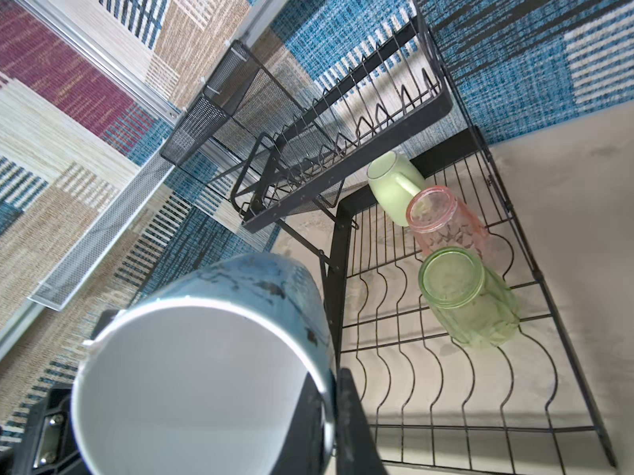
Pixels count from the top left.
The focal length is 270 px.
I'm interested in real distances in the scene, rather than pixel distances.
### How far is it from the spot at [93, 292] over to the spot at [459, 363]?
Straight line: 754 mm.

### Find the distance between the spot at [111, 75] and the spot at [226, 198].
Close to 388 mm.

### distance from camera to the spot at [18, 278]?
Roughly 559 mm from the viewpoint.

